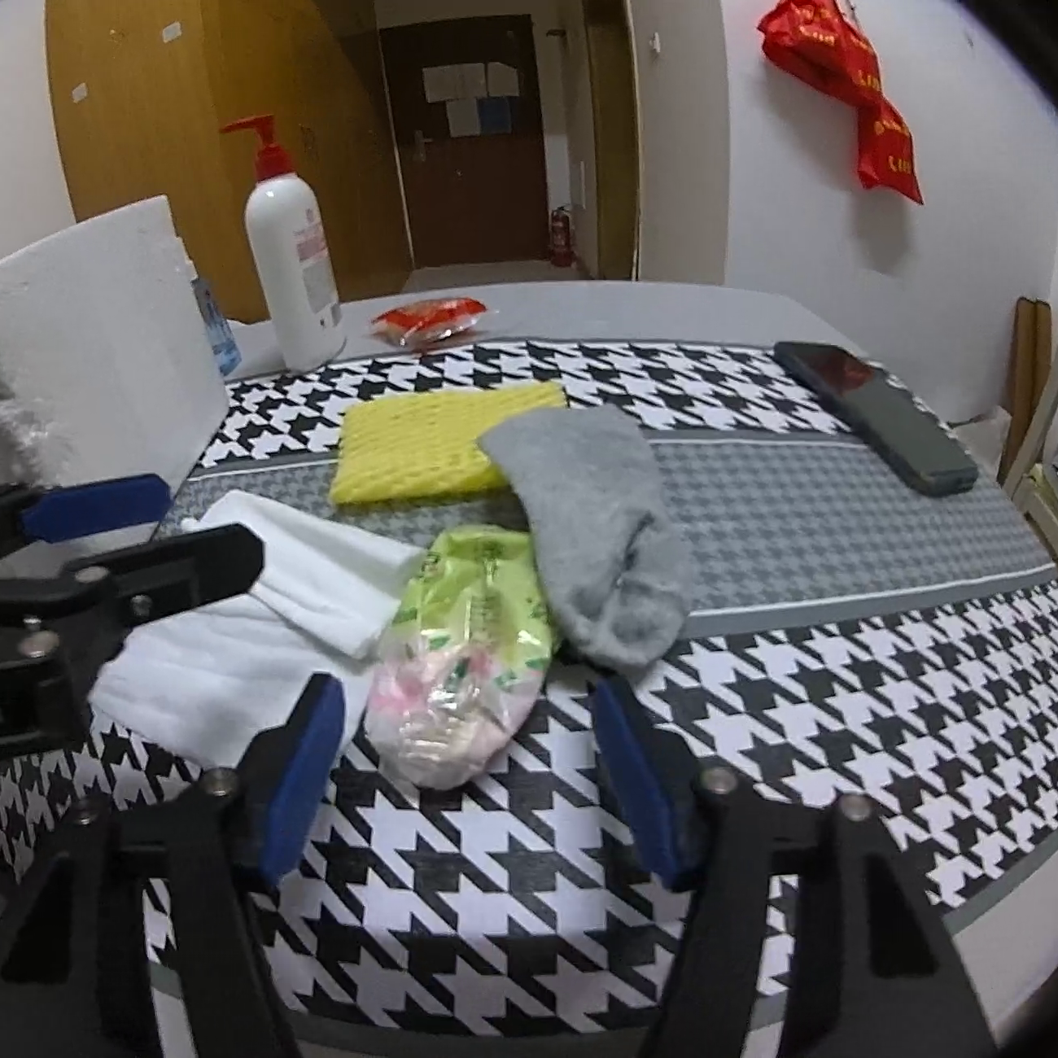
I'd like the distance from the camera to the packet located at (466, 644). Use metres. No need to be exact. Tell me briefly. The packet located at (466, 644) has a depth from the camera of 0.13 metres.
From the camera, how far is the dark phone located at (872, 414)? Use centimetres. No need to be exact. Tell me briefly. The dark phone located at (872, 414) sits 22 centimetres from the camera.
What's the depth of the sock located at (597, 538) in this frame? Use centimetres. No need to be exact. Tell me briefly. From the lens, the sock located at (597, 538) is about 14 centimetres away.
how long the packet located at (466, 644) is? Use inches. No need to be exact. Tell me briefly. At its longest, the packet located at (466, 644) measures roughly 3 inches.
